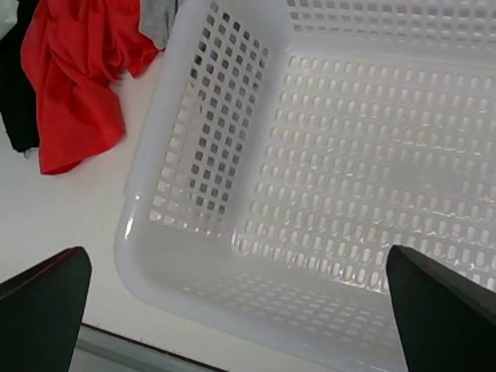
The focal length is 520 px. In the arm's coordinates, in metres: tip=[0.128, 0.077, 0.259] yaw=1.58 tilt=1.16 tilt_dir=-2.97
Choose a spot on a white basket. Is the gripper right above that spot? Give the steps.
White basket: pixel (445, 93)
Going straight down, the gripper lands at: (355, 299)
Offset right in the picture ≈ 0.072 m
Offset up in the picture ≈ 0.150 m
Picture right, in the arm's axes = (cos(yaw), sin(yaw)) = (cos(1.58), sin(1.58)) = (-0.009, 1.000)
Picture up, in the arm's axes = (-sin(yaw), cos(yaw)) = (-1.000, -0.009)
Move = offset right · picture right + offset up · picture up = 0.072 · (-0.009, 1.000) + 0.150 · (-1.000, -0.009) = (-0.151, 0.071) m
Target = tip + move = (0.128, 0.077) + (-0.151, 0.071) = (-0.023, 0.148) m
Distance to move = √((-0.151)² + 0.071²) = 0.167 m
Lined up (within 0.02 m)? 0.167 ≥ 0.02, so no
